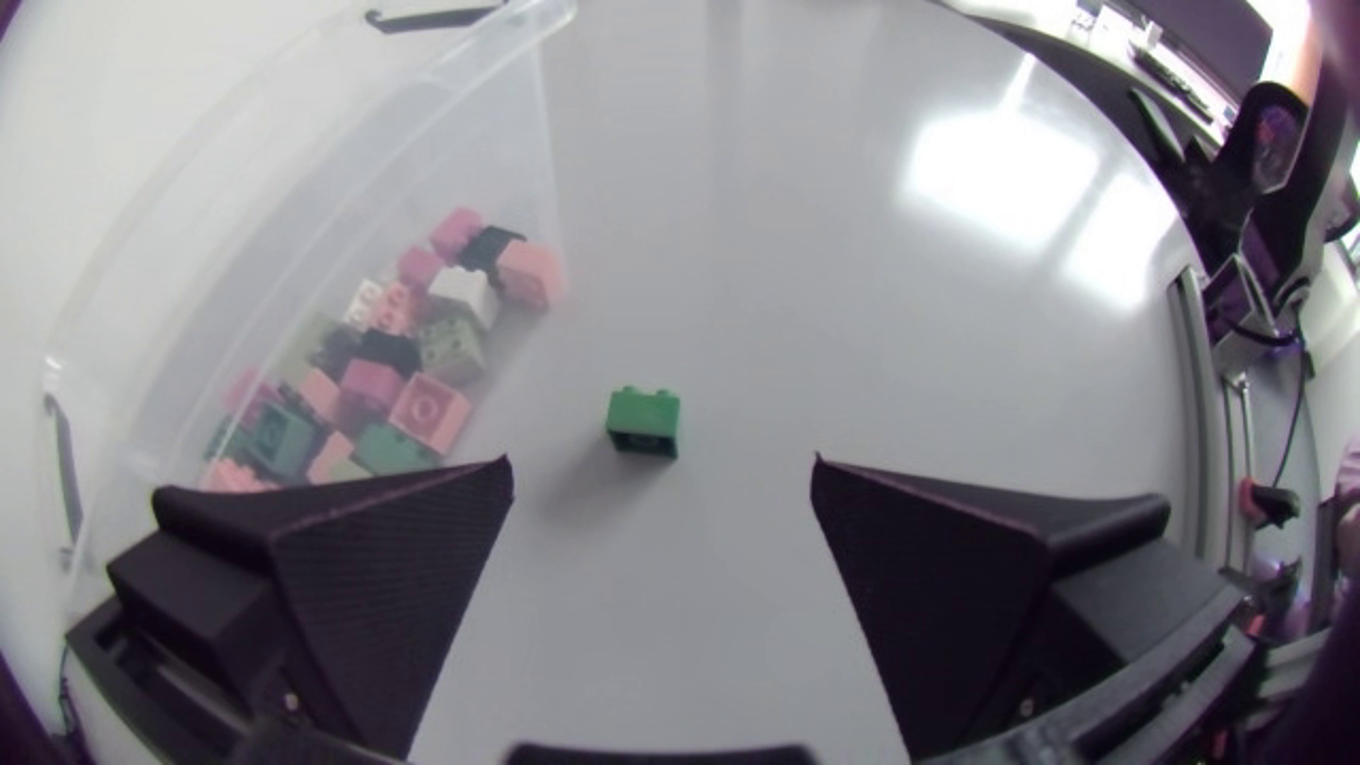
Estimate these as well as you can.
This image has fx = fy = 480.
The green brick at <644, 413> width?
[A] 6.4 cm [B] 3.1 cm
[B] 3.1 cm
Which is the more distant of the container at <379, 130> and the green brick at <644, 413>?
[A] the container [B] the green brick
[B] the green brick
Can you measure the green brick at <644, 413> to the container at <379, 130>?
[A] 15.4 cm [B] 3.5 cm [C] 7.3 cm [D] 1.7 cm
[A] 15.4 cm
